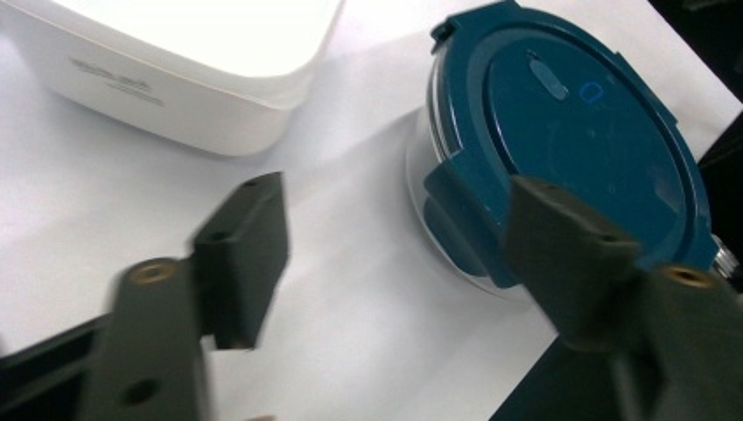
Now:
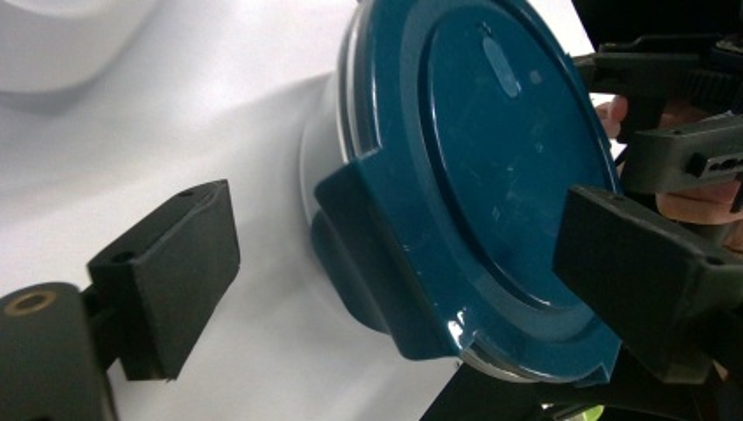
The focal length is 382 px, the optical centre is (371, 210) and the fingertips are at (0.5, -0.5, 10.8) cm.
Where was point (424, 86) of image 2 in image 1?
[488, 106]
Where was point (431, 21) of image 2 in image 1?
[487, 60]
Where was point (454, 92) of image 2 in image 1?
[511, 105]
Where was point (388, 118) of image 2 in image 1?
[464, 130]
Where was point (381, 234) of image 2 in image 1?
[473, 203]
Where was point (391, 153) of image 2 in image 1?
[470, 152]
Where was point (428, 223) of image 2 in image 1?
[502, 192]
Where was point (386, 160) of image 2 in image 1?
[466, 156]
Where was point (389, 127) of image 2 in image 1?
[466, 135]
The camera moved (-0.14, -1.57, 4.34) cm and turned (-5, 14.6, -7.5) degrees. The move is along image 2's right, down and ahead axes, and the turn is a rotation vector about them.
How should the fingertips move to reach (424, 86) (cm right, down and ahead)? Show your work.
Match in image 1: (488, 106)
Lens distortion: small
Corrected for the turn = (488, 106) rotated by (5, -14.6, 7.5) degrees = (403, 85)
Disparity in x = 403 − 424 = -21 px
Pixels from centre = 403 − 371 = 32 px
Depth = (focal length × move right − pixels from centre × move ahead) / disparity = (382 × (-0.14) − 32 × 4.34) / (-21) = (-53.48 − 138.88) / (-21) = -192.36 / (-21) = 9.2 cm
Right of the camera = (x − centre x) × depth / focal length = (424 − 371) × 9.2 / 382 = 1.3 cm
Down from the camera = (y − centre y) × depth / focal length = (86 − 210) × 9.2 / 382 = -3.0 cm
From the fingertips = (right, down, depth) − fingertips = (1.3, -3.0, 9.2) − (0.5, -0.5, 10.8) = (0.8, -2.5, -1.6) cm
Between the fingers? no
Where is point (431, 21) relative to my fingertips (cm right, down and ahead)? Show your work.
Match in image 1: (487, 60)
Lens distortion: small
Corrected for the turn = (487, 60) rotated by (5, -14.6, 7.5) degrees = (409, 39)
Disparity in x = 409 − 431 = -22 px
Pixels from centre = 409 − 371 = 38 px
Depth = (focal length × move right − pixels from centre × move ahead) / disparity = (382 × (-0.14) − 38 × 4.34) / (-22) = (-53.48 − 164.92) / (-22) = -218.4 / (-22) = 9.9 cm
Right of the camera = (x − centre x) × depth / focal length = (431 − 371) × 9.9 / 382 = 1.6 cm
Down from the camera = (y − centre y) × depth / focal length = (21 − 210) × 9.9 / 382 = -4.9 cm
From the fingertips = (right, down, depth) − fingertips = (1.6, -4.9, 9.9) − (0.5, -0.5, 10.8) = (1.1, -4.4, -0.9) cm
Between the fingers? no
